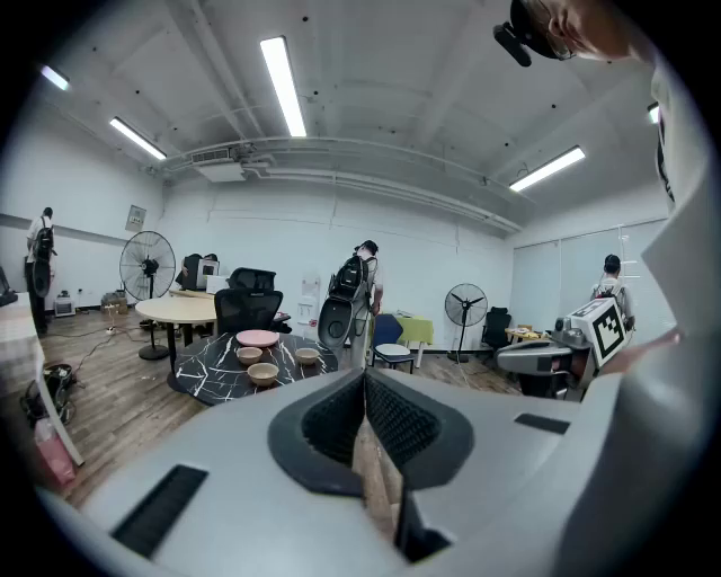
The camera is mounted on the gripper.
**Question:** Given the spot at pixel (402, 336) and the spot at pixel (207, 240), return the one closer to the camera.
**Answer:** spot at pixel (402, 336)

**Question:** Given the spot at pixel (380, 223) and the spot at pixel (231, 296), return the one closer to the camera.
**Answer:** spot at pixel (231, 296)

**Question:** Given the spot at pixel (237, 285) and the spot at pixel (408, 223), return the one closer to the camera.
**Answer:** spot at pixel (237, 285)

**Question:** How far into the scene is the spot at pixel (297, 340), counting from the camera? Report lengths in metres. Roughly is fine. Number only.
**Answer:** 1.1

